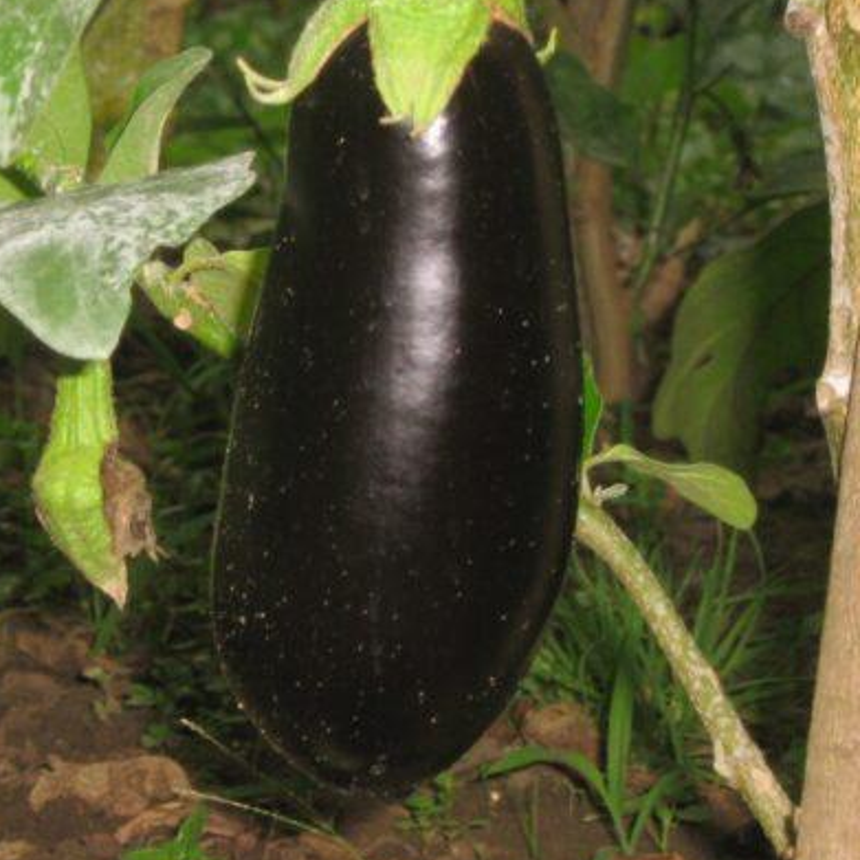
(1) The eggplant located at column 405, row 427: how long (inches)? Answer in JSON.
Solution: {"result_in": 7.7}
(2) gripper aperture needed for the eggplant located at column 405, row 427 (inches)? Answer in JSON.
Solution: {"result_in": 3.5}
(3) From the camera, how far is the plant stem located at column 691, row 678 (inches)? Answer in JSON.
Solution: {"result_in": 36.6}
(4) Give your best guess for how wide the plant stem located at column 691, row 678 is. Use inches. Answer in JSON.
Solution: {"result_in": 0.4}
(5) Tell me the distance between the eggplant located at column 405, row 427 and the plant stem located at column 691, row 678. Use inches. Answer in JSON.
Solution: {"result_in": 7.1}
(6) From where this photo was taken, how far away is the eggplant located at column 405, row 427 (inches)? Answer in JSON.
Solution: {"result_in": 31.4}
